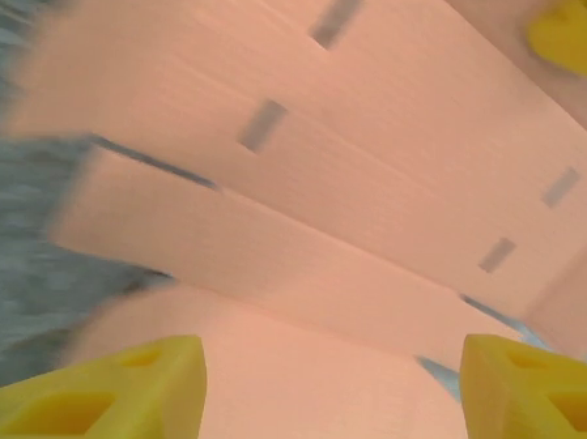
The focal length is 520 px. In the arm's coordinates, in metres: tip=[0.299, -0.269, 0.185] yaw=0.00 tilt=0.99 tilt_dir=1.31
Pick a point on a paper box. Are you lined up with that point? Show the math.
Paper box: pixel (332, 157)
Going straight down, the gripper lands at: (196, 413)
Offset right in the picture ≈ 0.027 m
Offset up in the picture ≈ 0.086 m
Picture right, in the arm's axes = (cos(yaw), sin(yaw)) = (cos(0.00), sin(0.00)) = (1.000, 0.000)
Picture up, in the arm's axes = (-sin(yaw), cos(yaw)) = (0.000, 1.000)
Move = offset right · picture right + offset up · picture up = 0.027 · (1.000, 0.000) + 0.086 · (0.000, 1.000) = (0.027, 0.086) m
Target = tip + move = (0.299, -0.269) + (0.027, 0.086) = (0.326, -0.183) m
Length of the move = √(0.027² + 0.086²) = 0.090 m
Lined up (within 0.02 m)? 0.090 ≥ 0.02, so no
